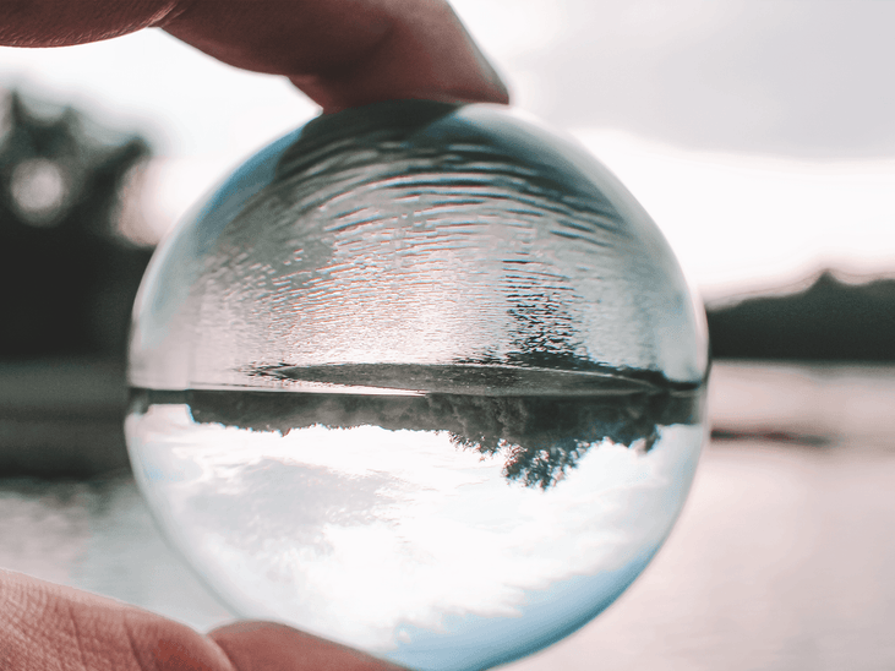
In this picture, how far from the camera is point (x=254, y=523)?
18.2 cm
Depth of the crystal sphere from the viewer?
17.4 cm
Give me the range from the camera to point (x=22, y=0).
18.3 cm
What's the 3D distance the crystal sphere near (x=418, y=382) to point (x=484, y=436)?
1.1 cm
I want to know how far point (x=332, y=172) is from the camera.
18.8 cm
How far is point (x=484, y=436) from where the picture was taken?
17.6 cm
